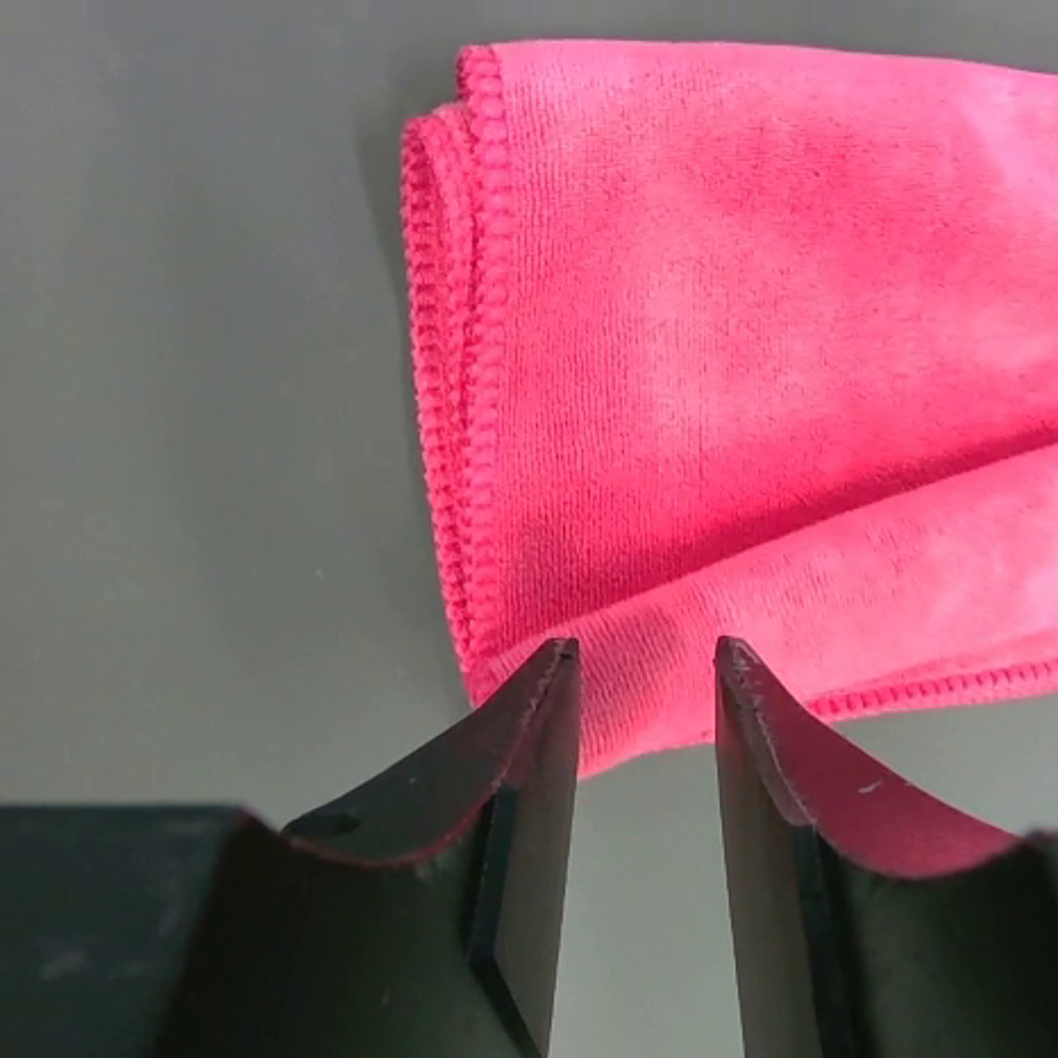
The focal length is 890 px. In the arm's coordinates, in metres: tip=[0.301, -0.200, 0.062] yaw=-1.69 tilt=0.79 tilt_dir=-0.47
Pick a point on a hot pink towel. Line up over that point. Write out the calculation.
Hot pink towel: at (916, 375)
Going straight down, the gripper lands at: (617, 639)
Offset right in the image ≈ 0.073 m
Offset up in the image ≈ 0.049 m
Image right, in the arm's axes = (cos(yaw), sin(yaw)) = (cos(-1.69), sin(-1.69)) = (-0.119, -0.993)
Image up, in the arm's axes = (-sin(yaw), cos(yaw)) = (0.993, -0.119)
Move = offset right * image right + offset up * image up = 0.073 * (-0.119, -0.993) + 0.049 * (0.993, -0.119) = (0.040, -0.078) m
Goal = tip + move = (0.301, -0.200) + (0.040, -0.078) = (0.341, -0.278) m
Distance to move = sqrt(0.040^2 + (-0.078)^2) = 0.088 m
Lined up before the move (within 0.02 m)? 0.088 >= 0.02, so no
